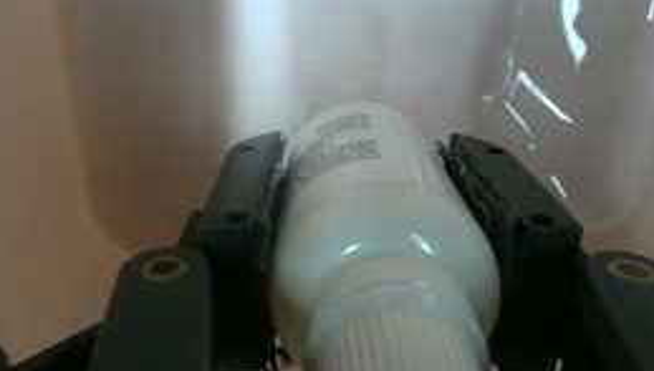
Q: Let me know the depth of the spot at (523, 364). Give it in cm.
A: 8.0 centimetres
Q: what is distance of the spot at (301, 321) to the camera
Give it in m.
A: 0.073 metres
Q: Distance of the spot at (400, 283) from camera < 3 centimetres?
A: no
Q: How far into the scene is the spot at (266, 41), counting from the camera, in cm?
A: 12.3 centimetres
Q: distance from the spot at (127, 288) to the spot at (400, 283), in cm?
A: 3.3 centimetres
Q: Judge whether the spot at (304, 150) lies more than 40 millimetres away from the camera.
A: yes
